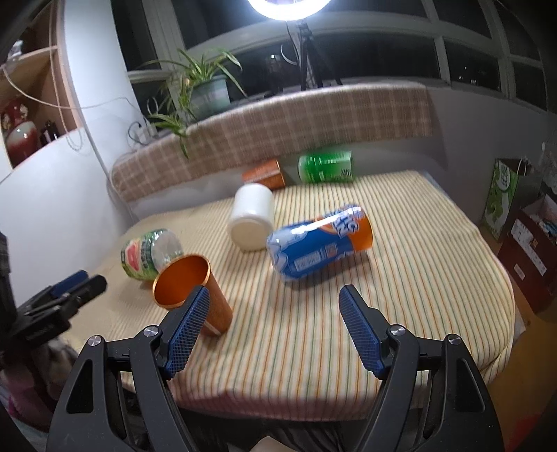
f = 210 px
Query: Distance between the green can at <325, 167> and the orange can at <267, 175> please
Answer in cm. Digits only.
Result: 12.3
Query: Calculate the distance from the checked cushion at <278, 129> to pixel <199, 115>. Answer in cm. Digits only.
Result: 26.2
Query: Which has the larger depth value, pixel <242, 296> or the green can at <325, 167>?
Result: green can at <325, 167>
Query: How far away from the viewer does the orange can at <267, 175> sit (cm)? Digits only.
Result: 44.6
Query: How far away from the viewer does pixel <167, 216> sit (cm)? Digits only.
Result: 53.5
Query: Estimate depth: the checked cushion at <278, 129>. Answer in cm. Digits only.
Result: 43.1
